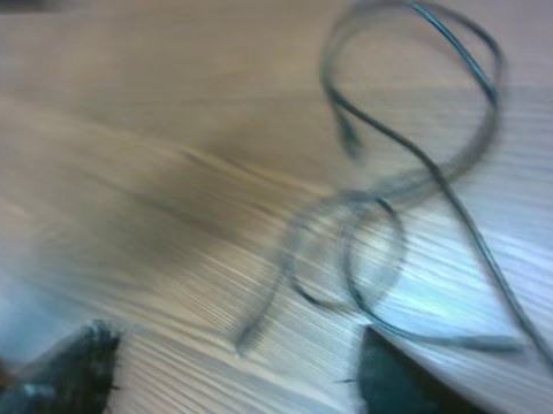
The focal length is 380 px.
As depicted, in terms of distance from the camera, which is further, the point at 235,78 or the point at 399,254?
the point at 235,78

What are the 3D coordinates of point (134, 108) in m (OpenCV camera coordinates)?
(-0.204, -0.141, 0.519)

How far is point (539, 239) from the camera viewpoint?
0.28 meters

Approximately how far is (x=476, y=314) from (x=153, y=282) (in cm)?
30.5

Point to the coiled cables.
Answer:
(372,248)

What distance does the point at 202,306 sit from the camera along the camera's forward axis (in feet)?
1.22

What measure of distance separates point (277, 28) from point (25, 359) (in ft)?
1.71

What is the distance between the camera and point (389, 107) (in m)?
0.36

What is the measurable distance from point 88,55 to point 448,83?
1.894ft

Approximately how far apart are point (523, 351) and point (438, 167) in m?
0.15

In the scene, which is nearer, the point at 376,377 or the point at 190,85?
the point at 376,377

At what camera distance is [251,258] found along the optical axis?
36.6cm

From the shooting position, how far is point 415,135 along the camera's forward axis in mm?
342

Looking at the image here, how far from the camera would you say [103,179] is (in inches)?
19.53

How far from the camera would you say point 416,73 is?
36.1cm

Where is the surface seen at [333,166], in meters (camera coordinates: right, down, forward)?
(0.053, -0.039, 0.363)

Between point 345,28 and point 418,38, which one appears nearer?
point 418,38

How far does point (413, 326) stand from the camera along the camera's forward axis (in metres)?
0.29
